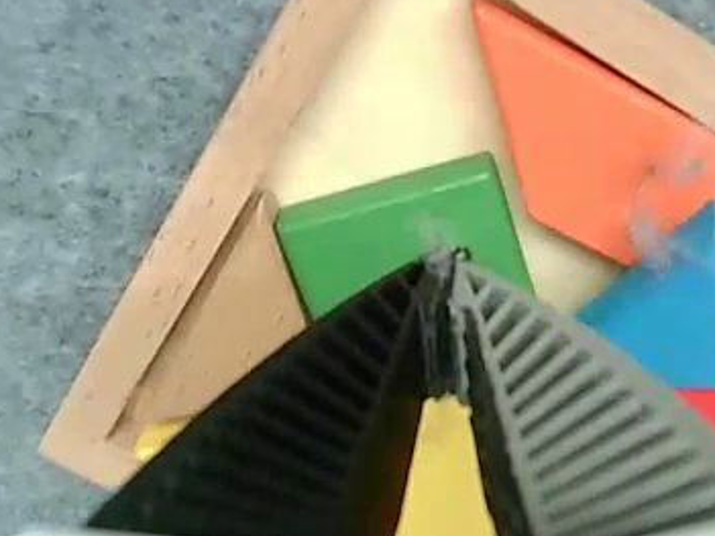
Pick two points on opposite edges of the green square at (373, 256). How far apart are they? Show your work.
Real span ≈ 3.6 cm
Edges: (292, 278), (513, 219)
Span in the image = √((513 - 292)² + (278 - 219)²) = 229 px
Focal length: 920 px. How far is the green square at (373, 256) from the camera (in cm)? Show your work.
Depth = focal length · real span / span in the image = 920 · 3.6 / 229 = 14.5 cm
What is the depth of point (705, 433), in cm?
9.1
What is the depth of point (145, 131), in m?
0.148
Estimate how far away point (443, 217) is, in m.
0.141
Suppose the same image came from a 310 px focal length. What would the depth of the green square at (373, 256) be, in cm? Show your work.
Depth = focal length · real span / span in the image = 310 · 3.6 / 229 = 4.9 cm
